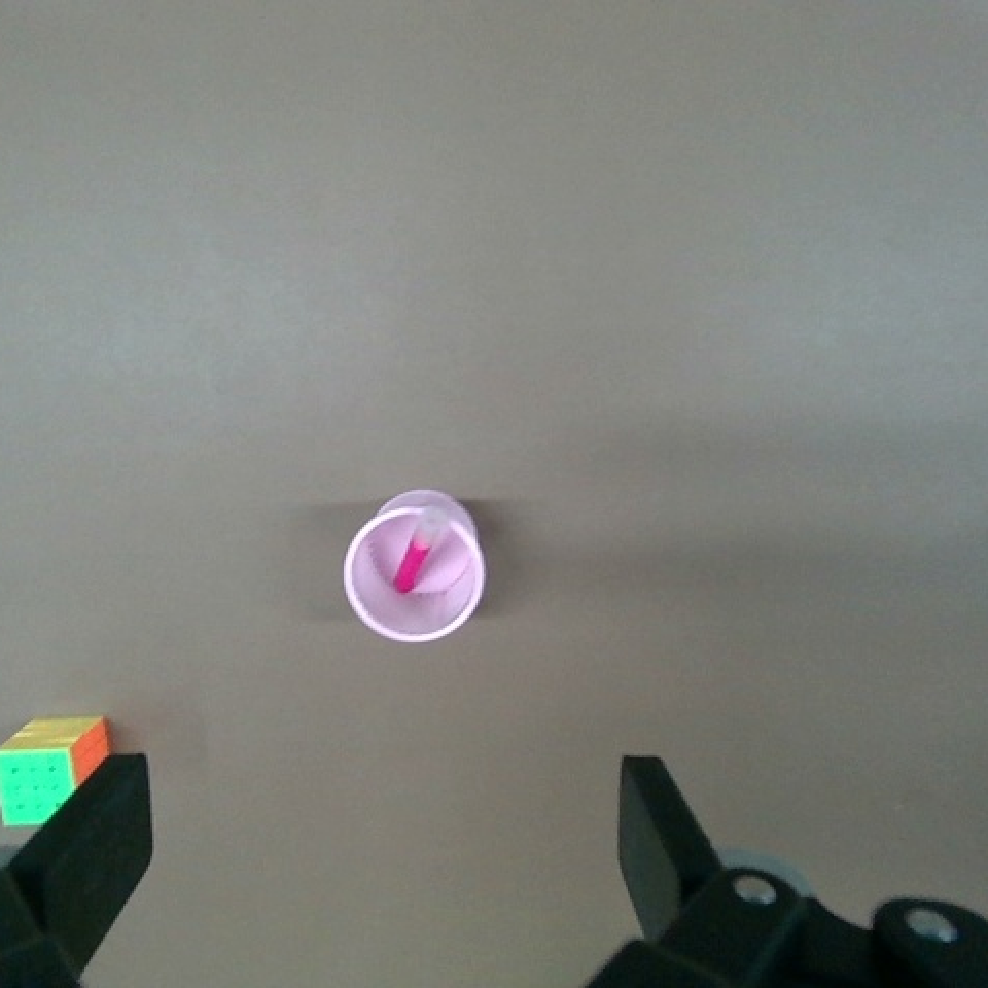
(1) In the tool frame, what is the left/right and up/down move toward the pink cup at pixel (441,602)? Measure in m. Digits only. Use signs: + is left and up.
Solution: [-0.013, -0.047]
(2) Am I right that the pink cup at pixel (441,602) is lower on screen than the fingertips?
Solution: No
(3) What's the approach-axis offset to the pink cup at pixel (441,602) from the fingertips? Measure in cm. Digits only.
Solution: 41.5
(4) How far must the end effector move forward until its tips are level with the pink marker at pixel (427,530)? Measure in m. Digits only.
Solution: 0.389
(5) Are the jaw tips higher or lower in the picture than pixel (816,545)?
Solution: Lower
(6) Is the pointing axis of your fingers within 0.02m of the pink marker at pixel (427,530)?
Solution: Yes
